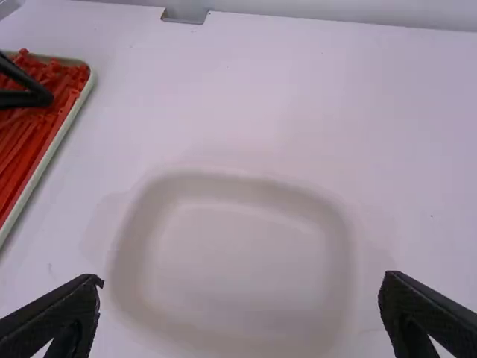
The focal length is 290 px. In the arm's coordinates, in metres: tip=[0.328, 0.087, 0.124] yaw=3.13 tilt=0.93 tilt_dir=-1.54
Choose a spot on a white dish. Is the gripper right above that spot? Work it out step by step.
White dish: pixel (230, 245)
Going straight down, the gripper lands at: (254, 315)
Gap right in the image ≈ -0.020 m
Gap up in the image ≈ 0.058 m
Image right, in the arm's axes = (cos(yaw), sin(yaw)) = (cos(3.13), sin(3.13)) = (-1.000, 0.012)
Image up, in the arm's axes = (-sin(yaw), cos(yaw)) = (-0.012, -1.000)
Move = gap right × image right + gap up × image up = -0.020 × (-1.000, 0.012) + 0.058 × (-0.012, -1.000) = (0.019, -0.058) m
New position = tip + move = (0.328, 0.087) + (0.019, -0.058) = (0.347, 0.029) m
Length of the move = √(0.019² + (-0.058)²) = 0.061 m
Lined up (within 0.02 m)? 0.061 ≥ 0.02, so no
